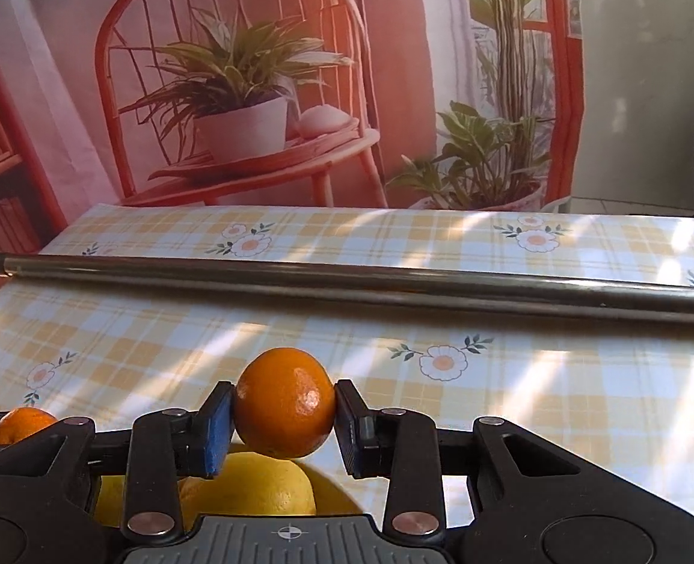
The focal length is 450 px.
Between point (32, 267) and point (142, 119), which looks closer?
point (32, 267)

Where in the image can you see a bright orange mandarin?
(284, 402)

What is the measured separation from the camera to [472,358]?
281 mm

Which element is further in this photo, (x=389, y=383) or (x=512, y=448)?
(x=389, y=383)

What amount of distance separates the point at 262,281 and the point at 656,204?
1411mm

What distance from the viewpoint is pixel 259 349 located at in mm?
311

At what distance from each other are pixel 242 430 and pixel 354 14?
649mm

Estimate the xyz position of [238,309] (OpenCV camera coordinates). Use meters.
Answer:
(-0.086, 0.022, 0.348)

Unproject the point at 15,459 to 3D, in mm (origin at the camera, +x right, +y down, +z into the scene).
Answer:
(-60, 33, 61)

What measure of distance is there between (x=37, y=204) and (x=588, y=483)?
28.95 inches

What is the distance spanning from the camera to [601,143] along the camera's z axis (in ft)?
3.829

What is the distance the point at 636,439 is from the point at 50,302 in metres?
0.517

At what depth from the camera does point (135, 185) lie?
63.1 centimetres

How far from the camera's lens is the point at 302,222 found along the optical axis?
0.449m

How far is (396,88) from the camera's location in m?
0.691

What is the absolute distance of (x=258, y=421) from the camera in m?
0.118

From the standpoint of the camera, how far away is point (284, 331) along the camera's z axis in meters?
0.324
